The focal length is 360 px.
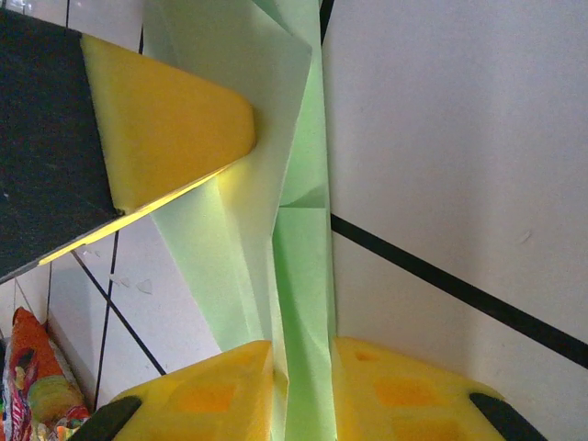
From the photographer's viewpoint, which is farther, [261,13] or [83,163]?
[261,13]

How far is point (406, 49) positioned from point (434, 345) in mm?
66

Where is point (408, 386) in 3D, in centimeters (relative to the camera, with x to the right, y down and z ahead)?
(2.2, 3.1, 7.0)

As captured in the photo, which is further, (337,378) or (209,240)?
(209,240)

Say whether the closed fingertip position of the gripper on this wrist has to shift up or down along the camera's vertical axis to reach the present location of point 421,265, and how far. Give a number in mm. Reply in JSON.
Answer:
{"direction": "up", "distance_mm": 25}

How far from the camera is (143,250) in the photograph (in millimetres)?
167

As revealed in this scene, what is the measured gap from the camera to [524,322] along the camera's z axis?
0.222 feet

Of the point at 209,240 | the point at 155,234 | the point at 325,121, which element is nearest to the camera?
the point at 325,121

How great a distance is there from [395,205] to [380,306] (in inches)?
0.97

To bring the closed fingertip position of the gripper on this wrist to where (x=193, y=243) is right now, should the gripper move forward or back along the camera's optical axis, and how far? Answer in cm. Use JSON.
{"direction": "forward", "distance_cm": 4.5}

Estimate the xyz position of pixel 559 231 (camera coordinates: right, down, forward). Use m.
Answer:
(0.047, 0.001, 0.063)

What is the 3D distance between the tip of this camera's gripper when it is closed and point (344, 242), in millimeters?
32

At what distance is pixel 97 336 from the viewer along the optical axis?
213 mm

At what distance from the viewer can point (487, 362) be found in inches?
2.85

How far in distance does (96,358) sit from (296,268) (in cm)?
17.7

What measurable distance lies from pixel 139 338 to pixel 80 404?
0.269 feet

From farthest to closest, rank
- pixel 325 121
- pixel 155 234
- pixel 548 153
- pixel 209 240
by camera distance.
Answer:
1. pixel 155 234
2. pixel 209 240
3. pixel 325 121
4. pixel 548 153

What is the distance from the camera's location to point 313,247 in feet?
0.33

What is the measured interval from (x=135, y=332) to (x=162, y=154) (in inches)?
5.24

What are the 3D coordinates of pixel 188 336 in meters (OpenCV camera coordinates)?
(-0.042, 0.045, 0.146)

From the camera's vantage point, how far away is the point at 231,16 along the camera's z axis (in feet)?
0.37

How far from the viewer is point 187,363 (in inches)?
5.82

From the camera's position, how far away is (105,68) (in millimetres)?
67

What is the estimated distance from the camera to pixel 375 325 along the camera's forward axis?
89 mm

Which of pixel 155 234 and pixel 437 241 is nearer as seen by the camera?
pixel 437 241

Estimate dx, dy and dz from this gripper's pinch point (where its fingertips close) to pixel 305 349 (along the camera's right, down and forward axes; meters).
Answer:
(0.001, 0.001, 0.009)
